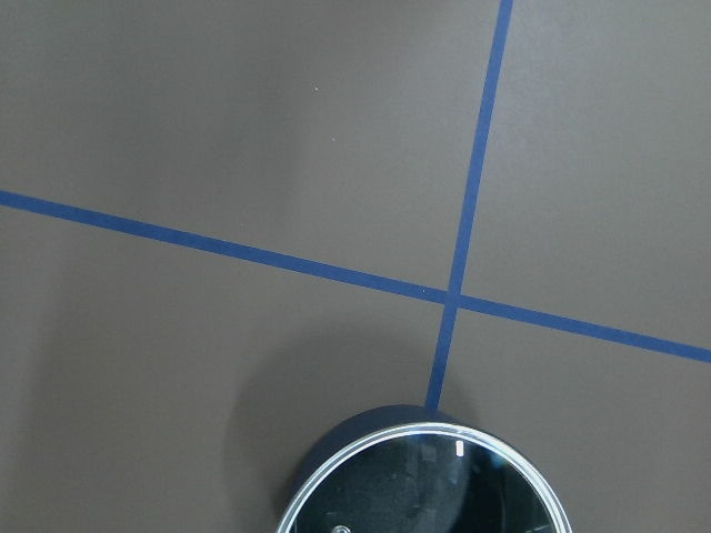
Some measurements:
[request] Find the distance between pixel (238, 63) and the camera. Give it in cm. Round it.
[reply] 38 cm
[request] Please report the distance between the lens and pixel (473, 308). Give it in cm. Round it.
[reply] 38 cm
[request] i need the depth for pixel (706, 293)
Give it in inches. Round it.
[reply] 16 in
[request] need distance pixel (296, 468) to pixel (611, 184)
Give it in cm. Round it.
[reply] 32 cm
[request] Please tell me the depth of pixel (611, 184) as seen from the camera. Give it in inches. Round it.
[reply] 16 in
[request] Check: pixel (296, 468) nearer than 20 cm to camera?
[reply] no
